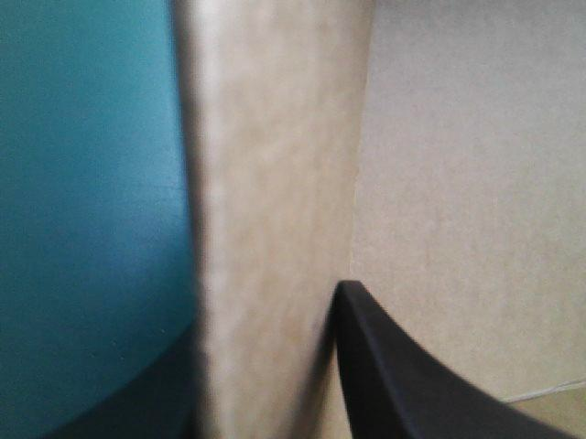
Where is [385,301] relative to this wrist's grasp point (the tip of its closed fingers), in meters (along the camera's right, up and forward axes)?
(0.035, -0.009, 0.056)

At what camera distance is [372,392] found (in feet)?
0.264

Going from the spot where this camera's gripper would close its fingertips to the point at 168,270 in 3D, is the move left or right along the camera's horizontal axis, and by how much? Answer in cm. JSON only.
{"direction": "left", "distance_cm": 8.3}

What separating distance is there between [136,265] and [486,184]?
0.221m

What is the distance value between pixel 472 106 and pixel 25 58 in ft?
0.928

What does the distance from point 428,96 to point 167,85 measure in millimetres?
216

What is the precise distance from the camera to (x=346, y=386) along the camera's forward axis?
4.23 inches

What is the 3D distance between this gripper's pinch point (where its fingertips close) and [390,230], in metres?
0.064

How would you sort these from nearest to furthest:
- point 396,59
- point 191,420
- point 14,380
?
point 191,420
point 396,59
point 14,380

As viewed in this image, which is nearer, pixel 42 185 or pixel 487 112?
pixel 487 112

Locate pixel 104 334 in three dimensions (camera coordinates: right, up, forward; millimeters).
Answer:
(-115, -86, 285)

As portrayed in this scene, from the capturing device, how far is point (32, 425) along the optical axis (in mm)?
267

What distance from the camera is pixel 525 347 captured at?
183 mm

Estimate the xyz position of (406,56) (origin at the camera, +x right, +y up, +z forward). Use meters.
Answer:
(0.040, 0.048, 0.156)

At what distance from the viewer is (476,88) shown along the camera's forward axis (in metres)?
0.160

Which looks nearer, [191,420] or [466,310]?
[191,420]

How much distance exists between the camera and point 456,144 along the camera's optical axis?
16.4cm

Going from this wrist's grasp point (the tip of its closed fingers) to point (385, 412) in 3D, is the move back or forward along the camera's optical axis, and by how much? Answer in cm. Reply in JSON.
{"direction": "back", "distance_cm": 5.0}

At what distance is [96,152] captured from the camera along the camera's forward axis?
0.302 metres

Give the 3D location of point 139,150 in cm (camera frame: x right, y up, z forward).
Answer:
(-10.2, 3.2, 31.0)

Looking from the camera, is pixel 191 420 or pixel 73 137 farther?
pixel 73 137

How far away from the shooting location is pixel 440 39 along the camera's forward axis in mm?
155

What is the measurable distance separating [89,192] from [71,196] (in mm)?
10

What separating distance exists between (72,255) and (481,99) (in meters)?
0.251

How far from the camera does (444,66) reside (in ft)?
0.517

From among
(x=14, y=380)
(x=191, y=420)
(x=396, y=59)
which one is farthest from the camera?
(x=14, y=380)

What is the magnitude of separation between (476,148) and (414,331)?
0.074 m
